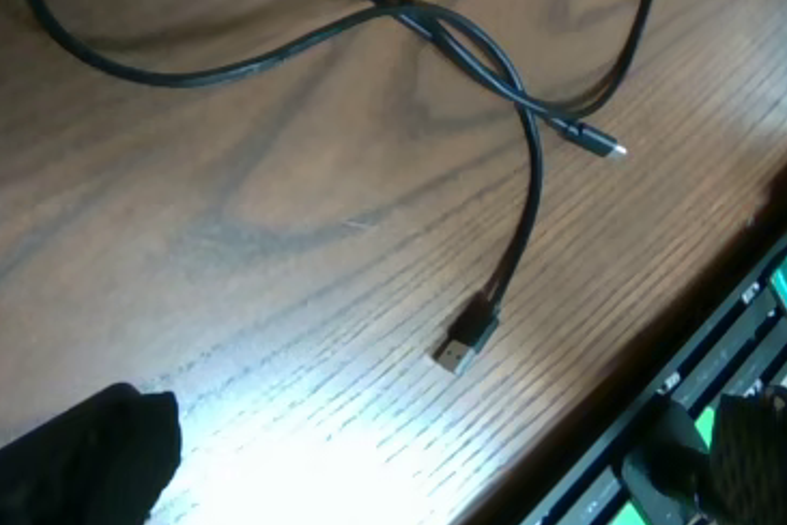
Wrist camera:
Q: does the small plug near (471, 330) fall within 9 cm of gripper tips
A: no
